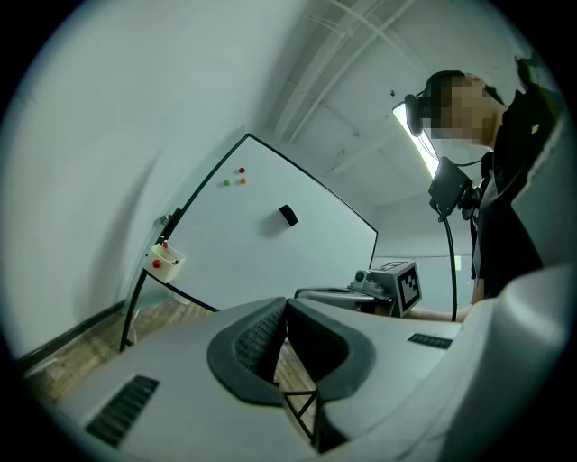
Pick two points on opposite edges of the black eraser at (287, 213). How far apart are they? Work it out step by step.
True size ≈ 10.4 cm
Edge pixels: (282, 206), (295, 223)
Size in the image = √((295 − 282)² + (223 − 206)²) = 21 px
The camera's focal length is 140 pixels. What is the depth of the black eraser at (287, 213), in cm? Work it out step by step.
Distance from the camera = focal length × true size ÷ size in the image = 140 × 10.4 ÷ 21 = 69.3 cm
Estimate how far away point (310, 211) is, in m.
0.728
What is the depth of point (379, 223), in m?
3.266
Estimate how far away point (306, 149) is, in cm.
266.3
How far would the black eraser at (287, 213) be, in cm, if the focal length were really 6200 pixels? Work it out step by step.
Distance from the camera = focal length × true size ÷ size in the image = 6200 × 10.4 ÷ 21 = 3070.5 cm
